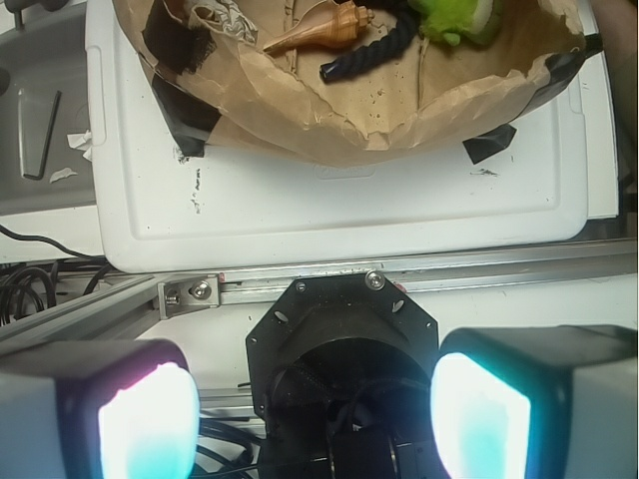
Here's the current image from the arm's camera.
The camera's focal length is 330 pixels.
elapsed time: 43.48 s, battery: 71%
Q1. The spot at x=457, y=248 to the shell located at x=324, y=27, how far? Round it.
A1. About 20 centimetres.

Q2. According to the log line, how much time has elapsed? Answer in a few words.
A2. 43.48 s

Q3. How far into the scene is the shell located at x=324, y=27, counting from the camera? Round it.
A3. About 24 centimetres.

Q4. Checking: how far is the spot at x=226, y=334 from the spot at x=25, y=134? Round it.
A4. About 25 centimetres.

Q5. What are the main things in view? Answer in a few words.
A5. Paper bag, shell, dark twisted object, green fuzzy item, white lid, metal rails, cables

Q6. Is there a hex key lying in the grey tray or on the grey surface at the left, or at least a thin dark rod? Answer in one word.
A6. Yes

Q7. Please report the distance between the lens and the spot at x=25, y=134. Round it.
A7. About 26 centimetres.

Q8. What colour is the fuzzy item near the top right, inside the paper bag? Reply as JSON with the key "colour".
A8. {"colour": "green"}

